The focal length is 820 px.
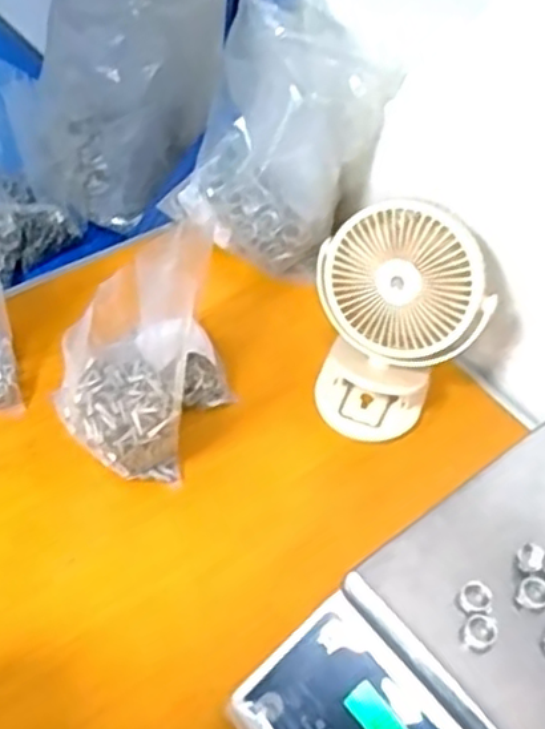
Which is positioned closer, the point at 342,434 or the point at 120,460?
the point at 120,460

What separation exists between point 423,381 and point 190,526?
240 millimetres

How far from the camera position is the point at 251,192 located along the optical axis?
80.4 centimetres

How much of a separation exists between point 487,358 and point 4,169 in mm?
591

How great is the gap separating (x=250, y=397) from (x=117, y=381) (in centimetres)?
14.4

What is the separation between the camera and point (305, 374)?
0.793m

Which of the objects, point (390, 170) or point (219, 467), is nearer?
point (219, 467)

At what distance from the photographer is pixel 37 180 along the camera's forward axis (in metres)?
0.986

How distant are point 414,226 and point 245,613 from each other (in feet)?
1.107

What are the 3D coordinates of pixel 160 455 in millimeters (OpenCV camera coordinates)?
(-94, 76, 684)

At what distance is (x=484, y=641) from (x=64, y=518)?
332 millimetres

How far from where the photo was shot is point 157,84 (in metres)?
0.893

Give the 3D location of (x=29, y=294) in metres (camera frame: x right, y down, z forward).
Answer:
(-0.238, -0.068, 0.793)

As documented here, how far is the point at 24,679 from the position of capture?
1.890 feet

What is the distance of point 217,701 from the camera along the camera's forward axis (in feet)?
1.914

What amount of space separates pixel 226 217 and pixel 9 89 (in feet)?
1.090

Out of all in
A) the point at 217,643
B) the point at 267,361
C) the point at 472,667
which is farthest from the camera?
the point at 267,361

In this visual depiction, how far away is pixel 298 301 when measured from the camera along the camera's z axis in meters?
0.845

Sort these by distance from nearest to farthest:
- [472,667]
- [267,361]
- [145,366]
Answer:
1. [472,667]
2. [145,366]
3. [267,361]

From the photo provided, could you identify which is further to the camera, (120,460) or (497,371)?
(497,371)

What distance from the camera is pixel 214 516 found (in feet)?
2.223

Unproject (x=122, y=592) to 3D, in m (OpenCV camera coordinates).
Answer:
(-0.114, 0.174, 0.626)

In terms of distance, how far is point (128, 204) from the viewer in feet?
3.301
